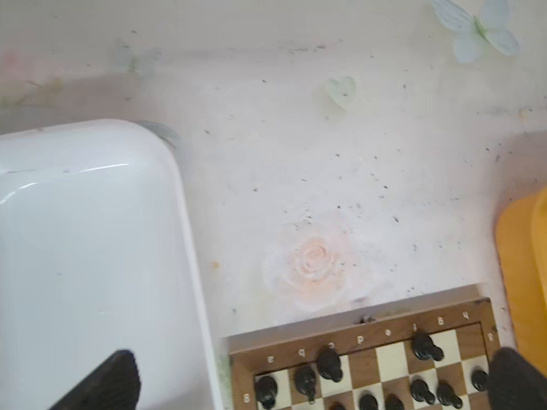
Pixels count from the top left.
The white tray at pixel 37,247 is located 29 centimeters from the end effector's fingertips.
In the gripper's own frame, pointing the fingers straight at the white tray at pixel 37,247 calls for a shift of 22 centimeters to the left and 9 centimeters down.
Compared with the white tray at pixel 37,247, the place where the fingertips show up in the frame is lower.
